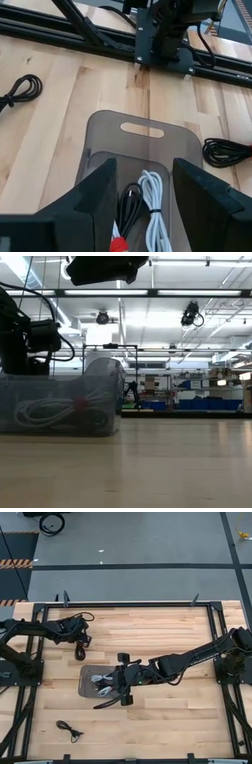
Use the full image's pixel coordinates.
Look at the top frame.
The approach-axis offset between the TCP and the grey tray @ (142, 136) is 23.6 cm.
